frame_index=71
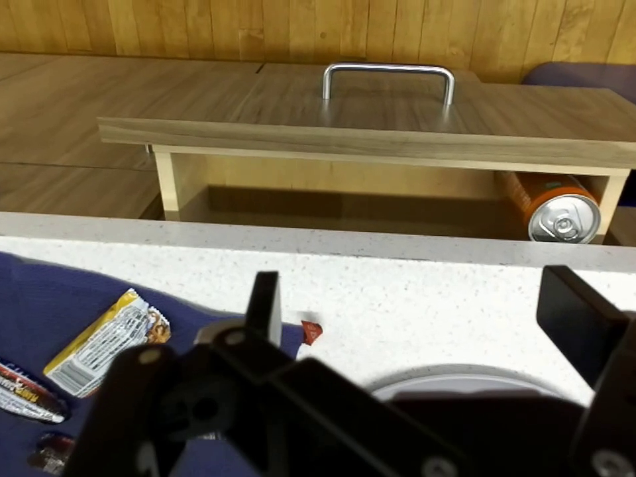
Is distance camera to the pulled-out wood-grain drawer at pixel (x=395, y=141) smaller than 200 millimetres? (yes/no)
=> No.
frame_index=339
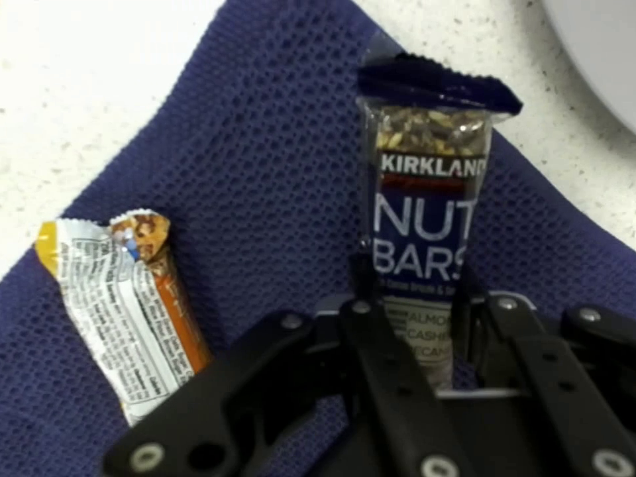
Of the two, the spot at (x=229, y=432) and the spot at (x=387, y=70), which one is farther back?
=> spot at (x=387, y=70)
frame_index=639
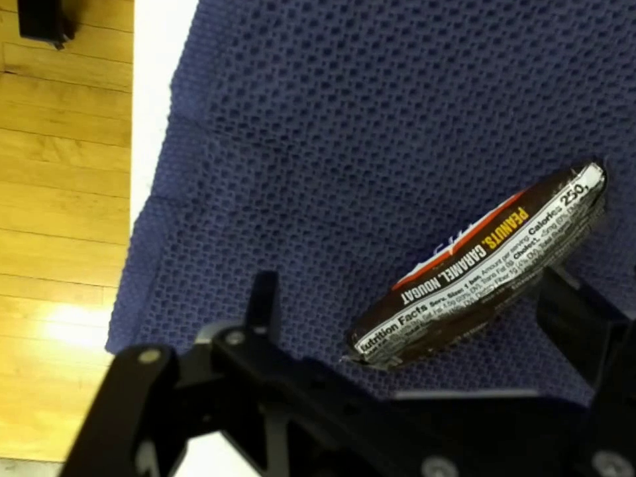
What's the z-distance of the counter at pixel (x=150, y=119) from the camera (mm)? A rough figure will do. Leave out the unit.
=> 184
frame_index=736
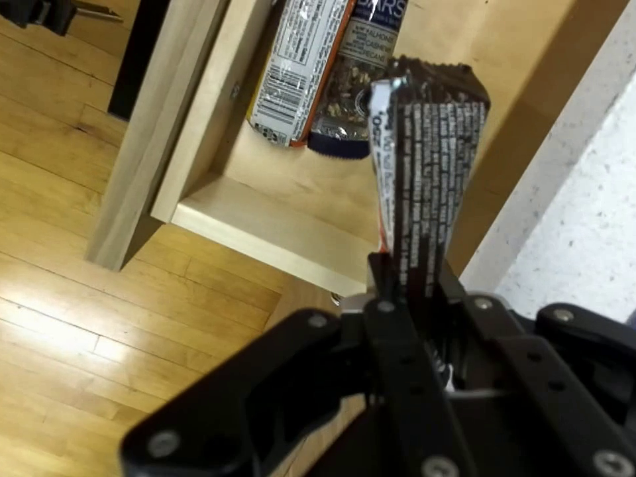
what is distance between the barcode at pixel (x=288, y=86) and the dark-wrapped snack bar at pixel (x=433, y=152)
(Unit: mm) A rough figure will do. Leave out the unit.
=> 205
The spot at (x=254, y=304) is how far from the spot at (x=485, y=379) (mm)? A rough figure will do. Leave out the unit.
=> 1095
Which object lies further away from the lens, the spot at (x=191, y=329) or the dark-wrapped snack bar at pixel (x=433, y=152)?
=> spot at (x=191, y=329)
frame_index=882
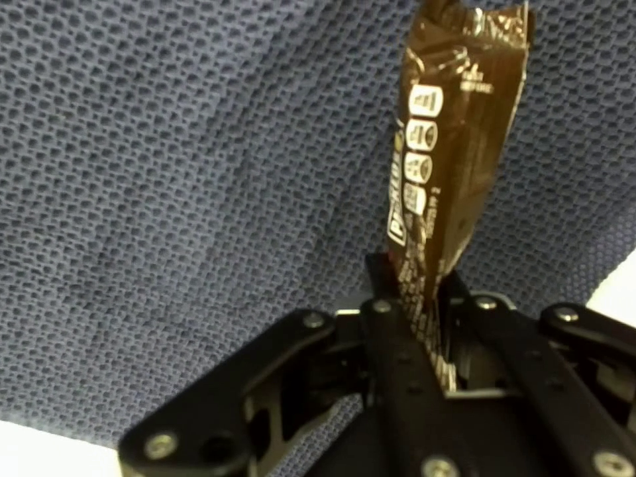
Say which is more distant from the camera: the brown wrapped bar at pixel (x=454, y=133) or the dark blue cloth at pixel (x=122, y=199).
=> dark blue cloth
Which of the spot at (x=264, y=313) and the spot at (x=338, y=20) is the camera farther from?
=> spot at (x=264, y=313)
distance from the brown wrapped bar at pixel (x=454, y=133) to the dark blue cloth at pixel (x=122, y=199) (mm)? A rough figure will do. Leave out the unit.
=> 126
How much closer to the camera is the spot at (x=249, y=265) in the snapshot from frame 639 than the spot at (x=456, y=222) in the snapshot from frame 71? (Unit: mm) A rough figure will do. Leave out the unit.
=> 290
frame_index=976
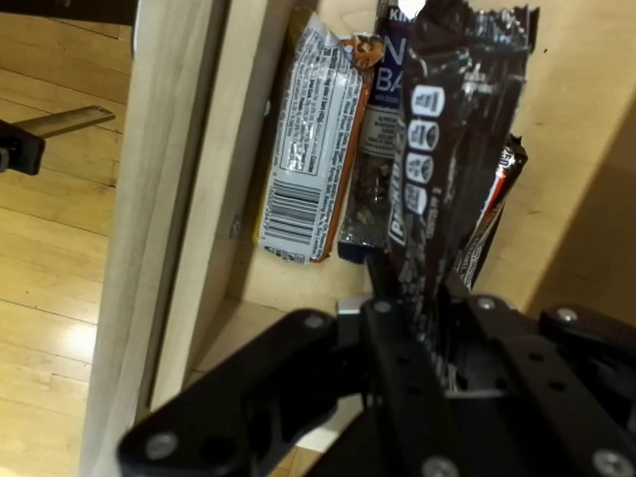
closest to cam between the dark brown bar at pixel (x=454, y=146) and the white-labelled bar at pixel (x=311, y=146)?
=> dark brown bar
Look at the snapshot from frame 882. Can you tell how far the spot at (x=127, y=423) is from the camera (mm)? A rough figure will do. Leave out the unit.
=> 229
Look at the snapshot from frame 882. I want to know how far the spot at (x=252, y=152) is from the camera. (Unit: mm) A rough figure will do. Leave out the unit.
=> 177
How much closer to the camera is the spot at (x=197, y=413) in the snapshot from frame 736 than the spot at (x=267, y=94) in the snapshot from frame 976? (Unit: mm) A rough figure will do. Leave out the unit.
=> 133
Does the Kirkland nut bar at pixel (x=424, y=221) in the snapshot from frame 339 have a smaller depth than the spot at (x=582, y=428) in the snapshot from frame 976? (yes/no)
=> No.
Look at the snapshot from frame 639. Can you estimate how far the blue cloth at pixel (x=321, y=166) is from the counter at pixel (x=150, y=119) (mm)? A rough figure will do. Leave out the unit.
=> 68
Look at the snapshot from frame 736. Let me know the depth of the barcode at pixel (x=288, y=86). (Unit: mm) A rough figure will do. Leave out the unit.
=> 309
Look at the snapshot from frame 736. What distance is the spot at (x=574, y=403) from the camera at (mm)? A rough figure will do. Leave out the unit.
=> 82
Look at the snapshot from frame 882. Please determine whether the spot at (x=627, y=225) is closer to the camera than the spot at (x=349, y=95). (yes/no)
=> No.
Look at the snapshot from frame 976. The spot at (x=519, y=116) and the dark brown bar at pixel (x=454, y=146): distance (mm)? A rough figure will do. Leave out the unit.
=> 160
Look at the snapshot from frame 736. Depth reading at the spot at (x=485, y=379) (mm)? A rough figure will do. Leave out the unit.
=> 111
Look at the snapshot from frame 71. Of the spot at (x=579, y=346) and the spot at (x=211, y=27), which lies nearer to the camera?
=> spot at (x=579, y=346)
